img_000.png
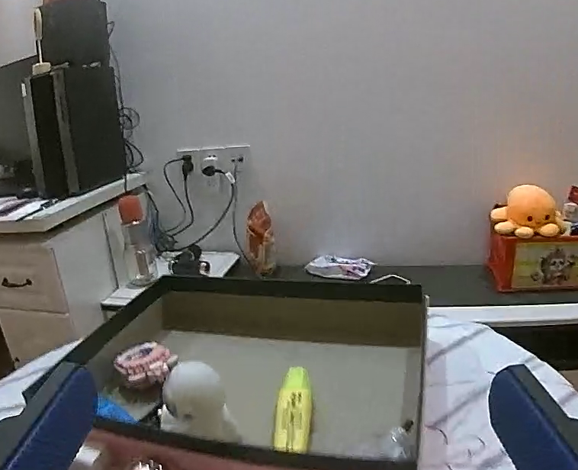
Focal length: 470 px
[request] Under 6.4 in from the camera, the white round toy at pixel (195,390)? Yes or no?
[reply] no
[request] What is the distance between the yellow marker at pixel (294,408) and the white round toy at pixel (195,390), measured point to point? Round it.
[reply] about 3 in
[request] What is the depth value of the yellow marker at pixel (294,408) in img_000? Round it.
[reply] about 13 in
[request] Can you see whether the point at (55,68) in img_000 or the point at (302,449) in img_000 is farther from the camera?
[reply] the point at (55,68) in img_000
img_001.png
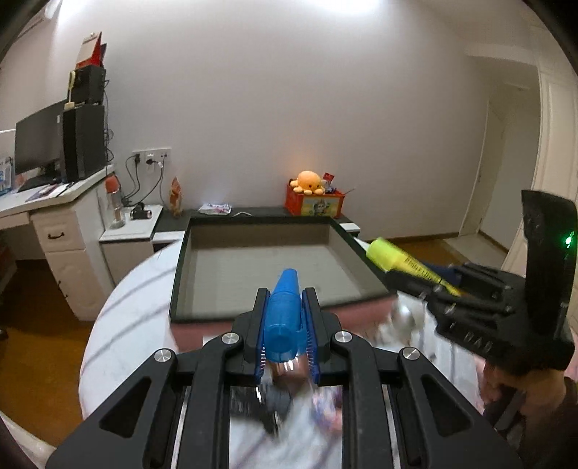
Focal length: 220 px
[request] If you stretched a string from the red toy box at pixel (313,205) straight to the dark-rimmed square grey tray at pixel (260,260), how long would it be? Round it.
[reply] about 39 in
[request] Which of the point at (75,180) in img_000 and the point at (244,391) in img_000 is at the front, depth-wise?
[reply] the point at (244,391) in img_000
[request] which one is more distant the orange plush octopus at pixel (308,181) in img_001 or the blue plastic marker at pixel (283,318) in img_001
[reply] the orange plush octopus
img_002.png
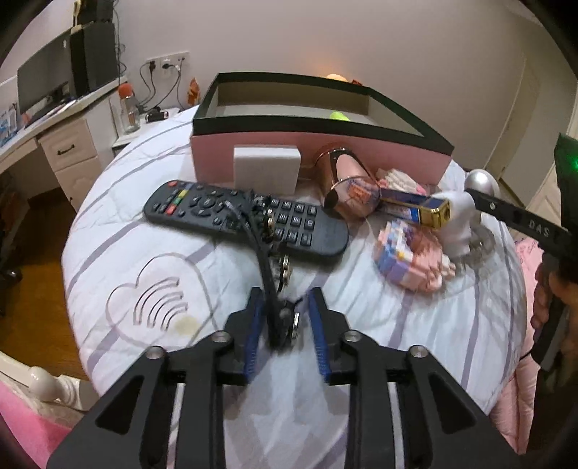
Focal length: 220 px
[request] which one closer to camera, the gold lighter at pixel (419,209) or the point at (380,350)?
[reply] the point at (380,350)
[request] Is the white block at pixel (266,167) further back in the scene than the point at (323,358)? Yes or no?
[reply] yes
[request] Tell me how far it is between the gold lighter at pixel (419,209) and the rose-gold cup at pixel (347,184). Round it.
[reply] about 2 in
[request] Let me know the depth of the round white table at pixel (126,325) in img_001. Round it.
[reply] about 8 in
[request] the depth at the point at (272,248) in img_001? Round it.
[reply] about 17 in
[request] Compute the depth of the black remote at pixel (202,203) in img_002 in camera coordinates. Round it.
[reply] about 6 in
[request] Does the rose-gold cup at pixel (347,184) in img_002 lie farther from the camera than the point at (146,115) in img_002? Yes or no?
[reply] no
